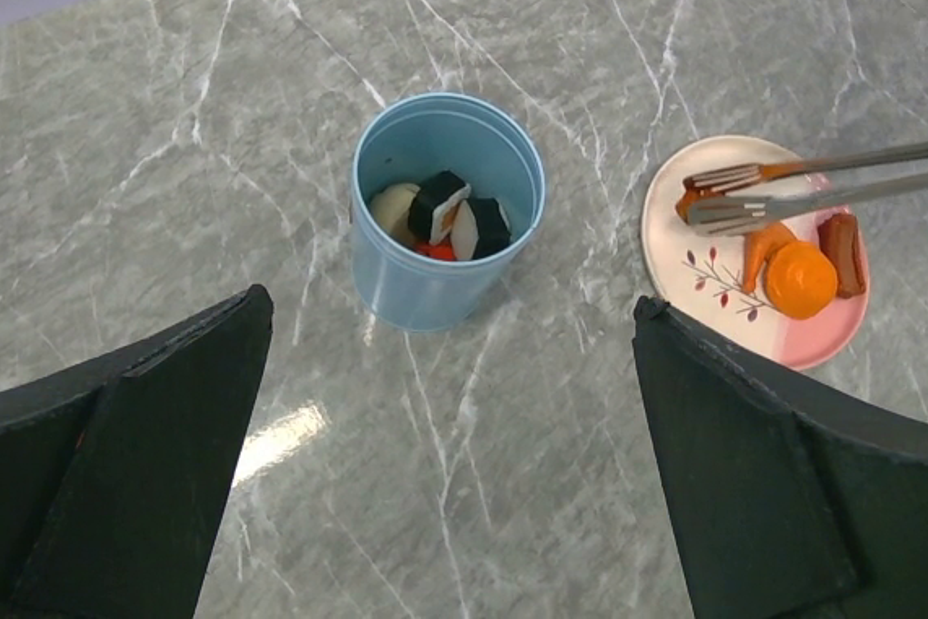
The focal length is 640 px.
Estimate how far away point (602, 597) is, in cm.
42.8
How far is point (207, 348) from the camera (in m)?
0.116
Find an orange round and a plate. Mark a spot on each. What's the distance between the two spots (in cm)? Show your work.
Orange round: pixel (800, 281), depth ≈ 50.1 cm
Plate: pixel (696, 270), depth ≈ 52.2 cm
Difference across the image ≈ 7.6 cm
Depth difference = 52.2 - 50.1 = 2.1 cm
Straight-line distance = √(difference across the image² + depth difference²) = √(7.6² + 2.1²) = 7.9 cm
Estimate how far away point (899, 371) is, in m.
0.532
